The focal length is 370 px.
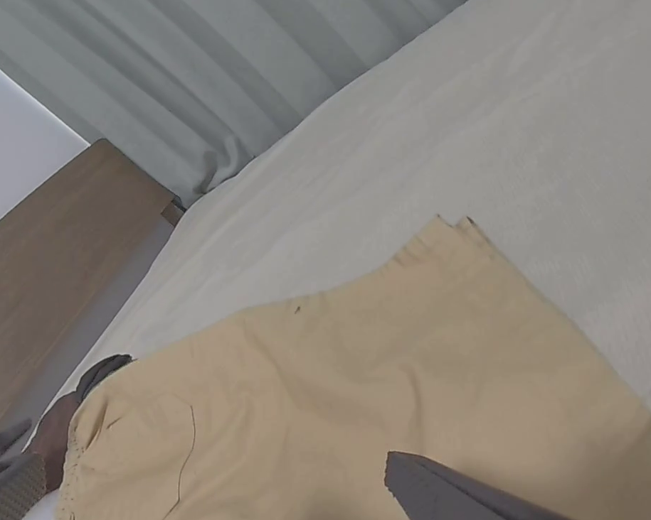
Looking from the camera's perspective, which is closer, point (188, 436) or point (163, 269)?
point (188, 436)

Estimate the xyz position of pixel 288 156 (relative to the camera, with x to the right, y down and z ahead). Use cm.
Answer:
(-8.3, -25.2, 89.4)

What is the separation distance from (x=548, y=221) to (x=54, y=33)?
1466 millimetres

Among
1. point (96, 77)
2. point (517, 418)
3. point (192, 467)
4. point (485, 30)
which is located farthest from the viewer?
point (96, 77)

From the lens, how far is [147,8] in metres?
0.927

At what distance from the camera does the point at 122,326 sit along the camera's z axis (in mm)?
803

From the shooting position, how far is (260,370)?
278 mm

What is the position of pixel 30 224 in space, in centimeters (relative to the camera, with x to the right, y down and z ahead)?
(-91.3, -12.4, 91.3)

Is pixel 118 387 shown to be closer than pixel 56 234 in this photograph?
Yes

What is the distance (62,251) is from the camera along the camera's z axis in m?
0.964

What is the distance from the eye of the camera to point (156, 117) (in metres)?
1.155

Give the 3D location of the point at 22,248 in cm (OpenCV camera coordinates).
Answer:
(-90.2, -4.5, 86.6)

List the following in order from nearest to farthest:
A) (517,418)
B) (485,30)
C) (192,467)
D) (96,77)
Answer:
(517,418)
(192,467)
(485,30)
(96,77)

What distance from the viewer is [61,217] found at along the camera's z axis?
100.4 cm

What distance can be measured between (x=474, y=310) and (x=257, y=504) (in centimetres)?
16.8

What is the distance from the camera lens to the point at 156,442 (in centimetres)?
28.0

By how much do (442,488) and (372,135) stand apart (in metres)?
0.563

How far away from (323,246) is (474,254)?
20.1cm

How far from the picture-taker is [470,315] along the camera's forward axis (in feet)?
0.707

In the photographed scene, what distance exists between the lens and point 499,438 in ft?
0.495

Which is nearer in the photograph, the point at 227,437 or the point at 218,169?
the point at 227,437

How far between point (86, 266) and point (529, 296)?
1186 millimetres

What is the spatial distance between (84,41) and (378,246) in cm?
127.9
